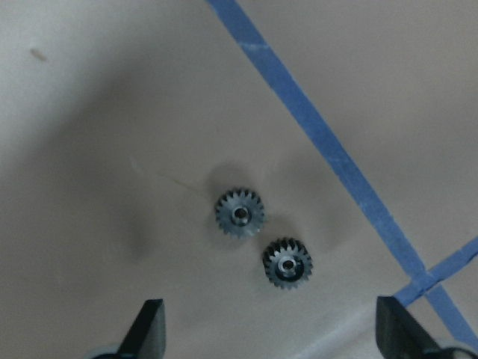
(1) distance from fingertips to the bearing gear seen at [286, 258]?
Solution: 24 millimeters
